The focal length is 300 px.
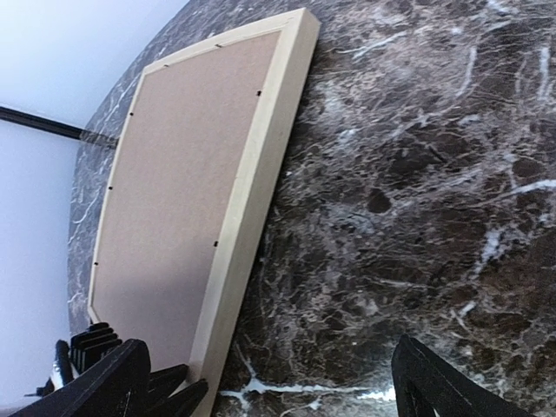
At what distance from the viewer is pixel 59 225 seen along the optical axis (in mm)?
724

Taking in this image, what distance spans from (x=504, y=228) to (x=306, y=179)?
144 mm

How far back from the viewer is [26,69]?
0.520m

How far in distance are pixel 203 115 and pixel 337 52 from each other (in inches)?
5.50

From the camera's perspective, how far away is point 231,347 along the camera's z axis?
246 mm

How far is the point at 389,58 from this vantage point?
0.191 metres

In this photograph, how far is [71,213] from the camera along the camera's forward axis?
0.704 metres

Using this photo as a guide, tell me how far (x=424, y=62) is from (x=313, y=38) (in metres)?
0.097

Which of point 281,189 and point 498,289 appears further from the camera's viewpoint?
point 281,189

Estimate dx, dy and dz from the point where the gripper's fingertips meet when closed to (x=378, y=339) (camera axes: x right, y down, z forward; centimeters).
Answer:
(6.8, 3.1, 7.5)

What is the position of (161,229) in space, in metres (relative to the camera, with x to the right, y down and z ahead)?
(-0.114, 0.022, 0.297)

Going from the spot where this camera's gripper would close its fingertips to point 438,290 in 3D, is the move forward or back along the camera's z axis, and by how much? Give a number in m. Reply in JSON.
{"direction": "forward", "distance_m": 0.057}

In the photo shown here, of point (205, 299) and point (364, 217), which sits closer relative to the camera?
point (364, 217)

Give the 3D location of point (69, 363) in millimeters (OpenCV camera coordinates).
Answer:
(-106, 82, 118)

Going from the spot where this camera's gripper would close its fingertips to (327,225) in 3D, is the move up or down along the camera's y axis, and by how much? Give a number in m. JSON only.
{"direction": "up", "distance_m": 0.040}

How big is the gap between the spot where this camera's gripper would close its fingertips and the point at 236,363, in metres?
0.172

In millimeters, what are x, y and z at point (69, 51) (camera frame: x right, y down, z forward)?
(-467, -367, 518)

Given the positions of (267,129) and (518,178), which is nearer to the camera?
(518,178)

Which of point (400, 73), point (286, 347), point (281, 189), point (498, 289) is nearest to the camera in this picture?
point (498, 289)

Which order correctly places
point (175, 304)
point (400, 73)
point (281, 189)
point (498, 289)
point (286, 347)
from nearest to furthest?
point (498, 289) < point (400, 73) < point (286, 347) < point (281, 189) < point (175, 304)

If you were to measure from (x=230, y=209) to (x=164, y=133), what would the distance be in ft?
0.561

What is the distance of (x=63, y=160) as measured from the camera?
77.7 centimetres

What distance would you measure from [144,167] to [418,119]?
1.025 feet

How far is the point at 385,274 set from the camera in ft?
0.572

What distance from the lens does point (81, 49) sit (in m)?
0.523

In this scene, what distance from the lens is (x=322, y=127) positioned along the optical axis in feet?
0.727

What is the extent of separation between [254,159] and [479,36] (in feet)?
0.619
